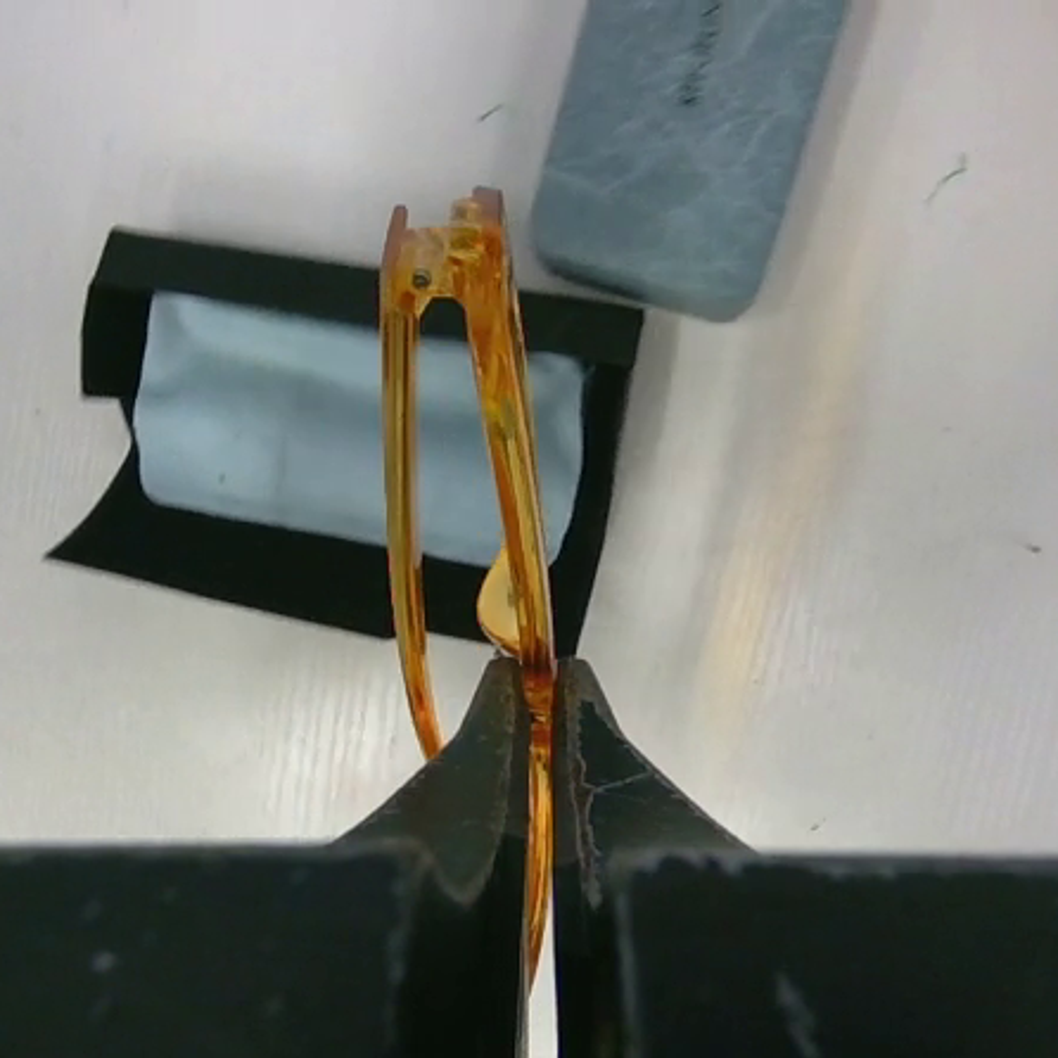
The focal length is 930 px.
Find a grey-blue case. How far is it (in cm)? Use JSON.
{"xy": [691, 96], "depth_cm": 24.1}
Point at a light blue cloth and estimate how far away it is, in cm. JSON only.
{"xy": [259, 404], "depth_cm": 28.6}
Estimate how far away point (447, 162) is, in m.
0.283
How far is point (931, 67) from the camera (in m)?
0.265
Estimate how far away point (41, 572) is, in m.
0.313
